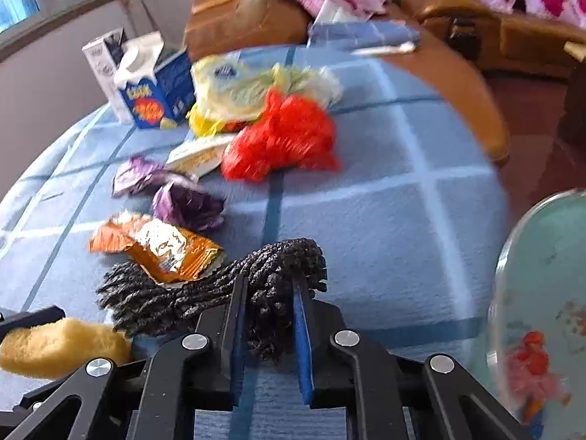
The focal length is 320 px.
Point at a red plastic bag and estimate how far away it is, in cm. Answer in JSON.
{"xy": [293, 134], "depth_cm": 21.5}
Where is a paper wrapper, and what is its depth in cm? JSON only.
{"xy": [171, 253], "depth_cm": 16.5}
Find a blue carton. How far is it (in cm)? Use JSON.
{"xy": [154, 81], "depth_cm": 31.4}
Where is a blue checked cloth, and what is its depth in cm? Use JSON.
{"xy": [375, 32], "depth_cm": 91.7}
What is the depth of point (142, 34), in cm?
209.5
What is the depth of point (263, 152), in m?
0.23
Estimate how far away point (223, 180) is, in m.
0.25
